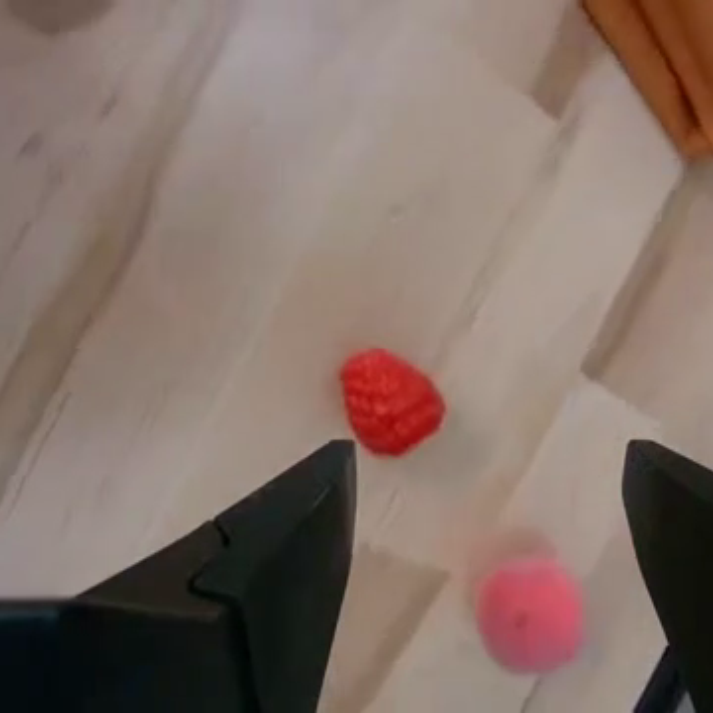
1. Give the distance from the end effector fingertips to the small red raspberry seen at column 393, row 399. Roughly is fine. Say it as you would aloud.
two inches
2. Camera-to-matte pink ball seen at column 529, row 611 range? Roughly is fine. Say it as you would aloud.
seven inches
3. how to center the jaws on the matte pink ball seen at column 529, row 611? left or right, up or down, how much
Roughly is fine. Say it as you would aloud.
one inch to the right; three inches down
